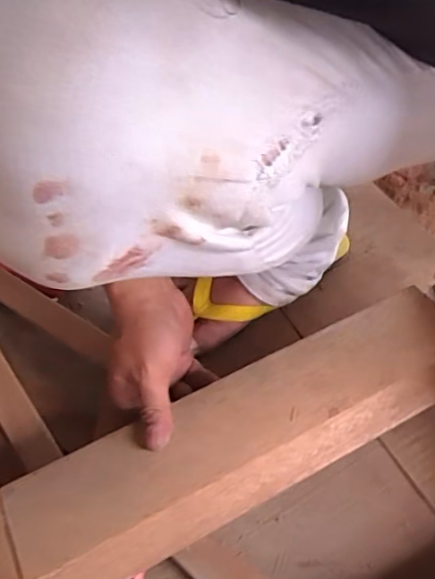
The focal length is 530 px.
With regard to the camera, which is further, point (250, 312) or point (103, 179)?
point (250, 312)

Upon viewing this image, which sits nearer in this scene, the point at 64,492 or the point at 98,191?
the point at 98,191

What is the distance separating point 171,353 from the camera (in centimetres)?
39.9

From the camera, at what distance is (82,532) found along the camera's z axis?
14.31 inches

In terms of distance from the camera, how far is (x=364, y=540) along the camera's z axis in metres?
0.406

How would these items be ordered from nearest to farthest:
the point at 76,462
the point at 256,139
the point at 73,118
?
the point at 73,118
the point at 256,139
the point at 76,462

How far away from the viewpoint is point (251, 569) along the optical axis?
1.306ft

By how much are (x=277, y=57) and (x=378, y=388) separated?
287mm

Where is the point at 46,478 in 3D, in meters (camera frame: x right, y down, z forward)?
(-0.124, 0.138, 0.382)

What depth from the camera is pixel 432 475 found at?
0.430 m

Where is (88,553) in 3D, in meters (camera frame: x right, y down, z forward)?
(-0.088, 0.181, 0.357)

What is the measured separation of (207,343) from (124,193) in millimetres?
331

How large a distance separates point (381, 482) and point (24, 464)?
0.297 meters

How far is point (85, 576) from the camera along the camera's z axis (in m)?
0.355

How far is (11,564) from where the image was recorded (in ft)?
1.145

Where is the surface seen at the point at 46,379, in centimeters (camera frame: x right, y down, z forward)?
(-17.0, 9.1, 52.7)

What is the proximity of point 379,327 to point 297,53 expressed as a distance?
28.8cm

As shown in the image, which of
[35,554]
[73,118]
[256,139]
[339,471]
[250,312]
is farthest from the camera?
[250,312]

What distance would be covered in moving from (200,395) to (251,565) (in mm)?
136

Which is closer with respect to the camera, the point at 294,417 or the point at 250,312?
the point at 294,417

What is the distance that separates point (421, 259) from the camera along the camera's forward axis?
1.778ft

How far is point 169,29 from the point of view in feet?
0.575

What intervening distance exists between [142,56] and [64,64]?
0.083 ft
